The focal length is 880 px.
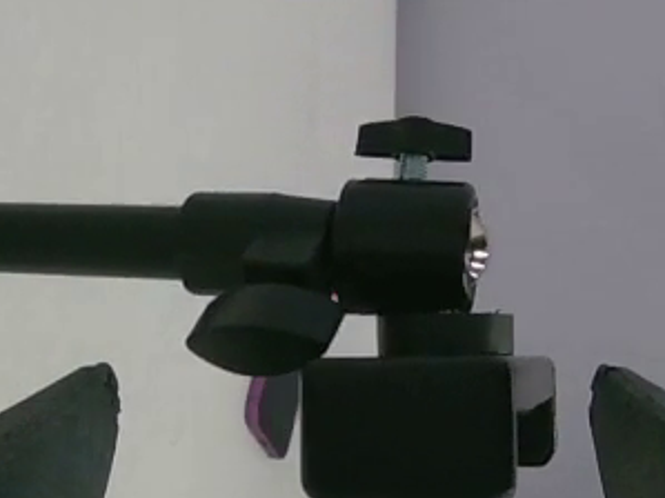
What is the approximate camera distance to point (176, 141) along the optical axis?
438 mm

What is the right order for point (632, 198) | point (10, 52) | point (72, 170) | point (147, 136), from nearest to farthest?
point (10, 52) < point (72, 170) < point (147, 136) < point (632, 198)

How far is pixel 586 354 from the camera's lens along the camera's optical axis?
36.06 inches

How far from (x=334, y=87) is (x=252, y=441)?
29.8cm

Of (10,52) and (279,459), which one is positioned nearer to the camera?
(10,52)

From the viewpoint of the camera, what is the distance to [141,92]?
40.6 cm

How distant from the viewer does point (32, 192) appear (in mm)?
327

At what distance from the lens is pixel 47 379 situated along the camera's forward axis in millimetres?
337

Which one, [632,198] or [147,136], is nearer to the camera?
[147,136]

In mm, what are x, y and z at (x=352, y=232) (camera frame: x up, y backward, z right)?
(4, -191, 4)

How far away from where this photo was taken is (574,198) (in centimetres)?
92.2

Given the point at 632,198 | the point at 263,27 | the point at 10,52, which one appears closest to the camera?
the point at 10,52

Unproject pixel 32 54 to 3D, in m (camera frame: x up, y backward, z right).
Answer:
(0.071, -0.326, -0.110)

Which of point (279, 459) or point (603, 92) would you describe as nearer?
point (279, 459)

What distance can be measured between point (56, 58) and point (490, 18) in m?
0.69

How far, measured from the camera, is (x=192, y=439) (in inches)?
18.07

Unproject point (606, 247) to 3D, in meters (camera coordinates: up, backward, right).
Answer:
(0.001, -0.912, 0.289)

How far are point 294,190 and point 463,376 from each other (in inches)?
17.44

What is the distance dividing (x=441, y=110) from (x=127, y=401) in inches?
25.29

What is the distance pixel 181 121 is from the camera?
44.4cm

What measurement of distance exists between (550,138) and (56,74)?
68.0 cm

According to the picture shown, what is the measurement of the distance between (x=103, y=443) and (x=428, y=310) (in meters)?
0.08

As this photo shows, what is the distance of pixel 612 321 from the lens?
0.91m
